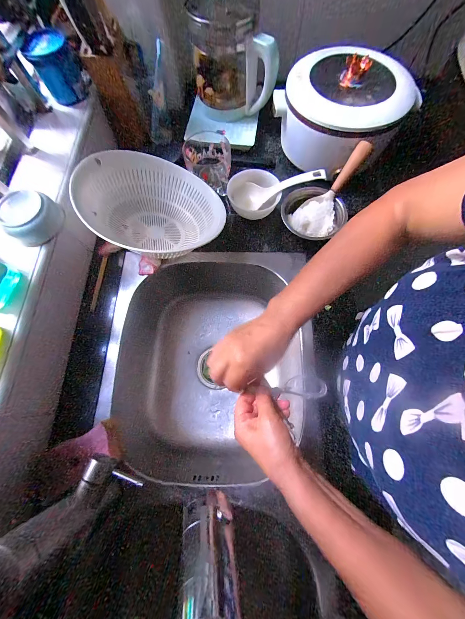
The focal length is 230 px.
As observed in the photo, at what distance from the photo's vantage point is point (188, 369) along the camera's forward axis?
617 mm

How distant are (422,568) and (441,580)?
0.01 m

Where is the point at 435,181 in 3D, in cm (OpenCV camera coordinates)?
(22.1, -14.0, 25.4)

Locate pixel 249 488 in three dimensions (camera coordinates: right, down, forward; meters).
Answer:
(0.029, 0.300, 0.391)

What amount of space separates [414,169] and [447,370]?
448 mm

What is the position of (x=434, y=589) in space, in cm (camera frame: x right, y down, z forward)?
(18.3, 25.4, 21.1)

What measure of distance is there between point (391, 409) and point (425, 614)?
0.540ft

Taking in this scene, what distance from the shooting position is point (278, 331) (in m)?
0.30

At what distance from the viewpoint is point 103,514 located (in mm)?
296

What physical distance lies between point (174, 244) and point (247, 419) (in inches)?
14.97

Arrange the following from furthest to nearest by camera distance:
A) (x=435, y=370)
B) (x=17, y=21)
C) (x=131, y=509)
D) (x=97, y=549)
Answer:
1. (x=17, y=21)
2. (x=131, y=509)
3. (x=97, y=549)
4. (x=435, y=370)

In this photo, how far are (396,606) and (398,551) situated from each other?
42 millimetres

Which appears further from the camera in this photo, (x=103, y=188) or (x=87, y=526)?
(x=103, y=188)

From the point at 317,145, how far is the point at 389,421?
0.60 meters

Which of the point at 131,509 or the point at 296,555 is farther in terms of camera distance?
the point at 296,555

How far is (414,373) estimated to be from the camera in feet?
0.73

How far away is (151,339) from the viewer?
1.904 ft

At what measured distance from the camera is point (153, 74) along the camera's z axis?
0.54 metres

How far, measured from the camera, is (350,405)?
1.017 feet

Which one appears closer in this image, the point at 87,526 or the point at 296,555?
the point at 87,526

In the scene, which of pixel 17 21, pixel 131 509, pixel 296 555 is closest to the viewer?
pixel 131 509

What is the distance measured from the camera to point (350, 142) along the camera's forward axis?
1.649ft

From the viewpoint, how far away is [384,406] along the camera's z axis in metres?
0.24
